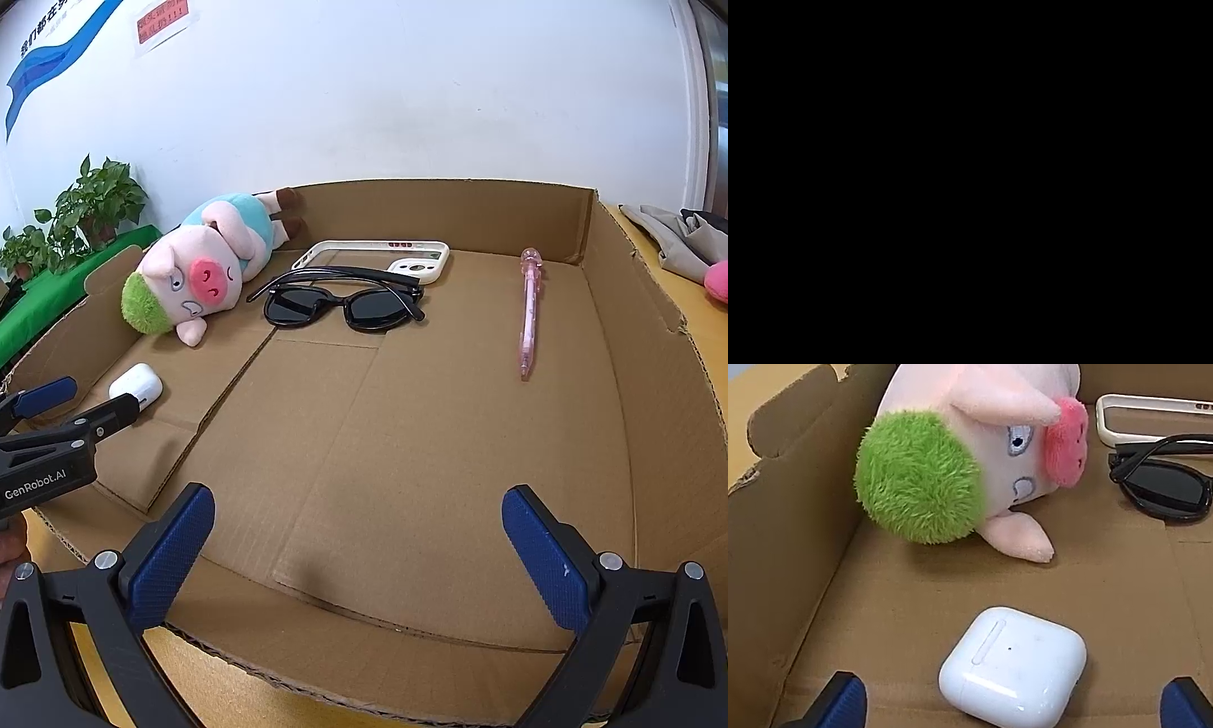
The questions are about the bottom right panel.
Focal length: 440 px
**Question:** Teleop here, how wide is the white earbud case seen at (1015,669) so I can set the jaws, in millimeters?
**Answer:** 40 mm

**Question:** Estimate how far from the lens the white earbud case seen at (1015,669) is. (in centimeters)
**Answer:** 13.2 cm

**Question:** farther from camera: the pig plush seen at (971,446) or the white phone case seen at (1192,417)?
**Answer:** The white phone case

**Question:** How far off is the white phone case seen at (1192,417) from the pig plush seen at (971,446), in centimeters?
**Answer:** 22.2 cm

